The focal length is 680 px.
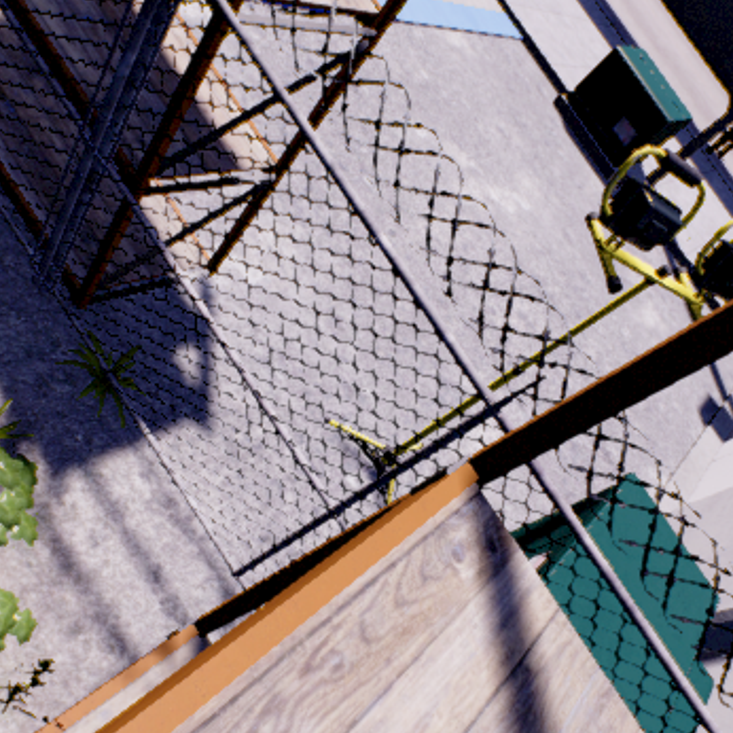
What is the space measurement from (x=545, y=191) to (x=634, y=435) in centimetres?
360

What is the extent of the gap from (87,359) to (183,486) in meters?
0.91

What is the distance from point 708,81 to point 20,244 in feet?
71.5

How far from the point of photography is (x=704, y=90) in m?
19.8

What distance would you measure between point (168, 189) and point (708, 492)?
6259mm

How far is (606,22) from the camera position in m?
15.3

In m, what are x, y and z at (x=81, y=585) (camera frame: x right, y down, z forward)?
(-1.43, 1.11, 3.29)

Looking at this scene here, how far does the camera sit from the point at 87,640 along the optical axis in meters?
3.17

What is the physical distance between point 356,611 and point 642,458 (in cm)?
656

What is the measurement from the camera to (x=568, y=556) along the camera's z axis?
3141 millimetres

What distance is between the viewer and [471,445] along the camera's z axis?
5.67 m

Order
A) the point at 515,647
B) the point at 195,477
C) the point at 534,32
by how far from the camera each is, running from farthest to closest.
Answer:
the point at 534,32 → the point at 195,477 → the point at 515,647

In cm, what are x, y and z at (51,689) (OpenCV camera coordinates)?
(-145, 150, 297)

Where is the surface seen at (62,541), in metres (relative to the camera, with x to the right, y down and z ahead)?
(-1.54, 0.90, 3.35)

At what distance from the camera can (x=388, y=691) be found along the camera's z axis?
1.44 metres

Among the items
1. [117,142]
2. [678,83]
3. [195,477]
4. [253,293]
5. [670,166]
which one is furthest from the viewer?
[678,83]

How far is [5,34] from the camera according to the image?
481 centimetres

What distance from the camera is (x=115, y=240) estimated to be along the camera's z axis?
3702 millimetres

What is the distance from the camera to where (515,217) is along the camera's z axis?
27.4ft

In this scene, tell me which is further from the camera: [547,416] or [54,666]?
[54,666]

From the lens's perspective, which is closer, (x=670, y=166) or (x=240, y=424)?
(x=670, y=166)

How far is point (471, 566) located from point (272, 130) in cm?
529
